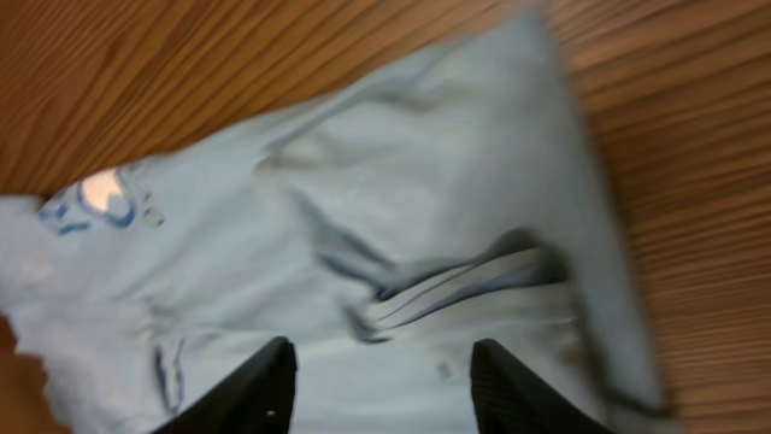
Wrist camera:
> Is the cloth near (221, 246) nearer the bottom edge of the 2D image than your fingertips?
no
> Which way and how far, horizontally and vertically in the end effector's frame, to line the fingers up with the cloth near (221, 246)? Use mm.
110 mm left and 57 mm down
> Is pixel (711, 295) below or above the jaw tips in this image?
above
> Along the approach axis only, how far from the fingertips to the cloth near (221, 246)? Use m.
0.158 m
